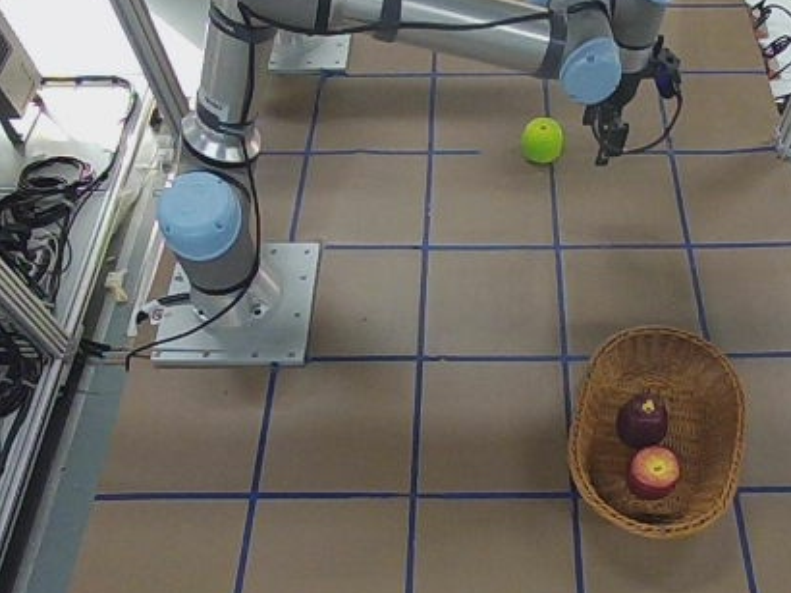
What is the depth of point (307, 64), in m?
1.547
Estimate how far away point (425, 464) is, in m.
1.087
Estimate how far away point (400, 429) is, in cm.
111.6
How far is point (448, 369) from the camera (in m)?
1.173
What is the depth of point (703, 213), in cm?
134.0
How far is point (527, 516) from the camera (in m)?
1.049
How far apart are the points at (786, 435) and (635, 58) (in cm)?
60.8
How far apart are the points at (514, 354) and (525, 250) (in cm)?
22.7
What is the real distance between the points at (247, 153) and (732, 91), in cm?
101.5
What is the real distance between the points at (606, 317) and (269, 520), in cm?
63.8
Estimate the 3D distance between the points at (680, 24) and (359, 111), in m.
0.765
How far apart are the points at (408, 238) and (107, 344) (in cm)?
132.8
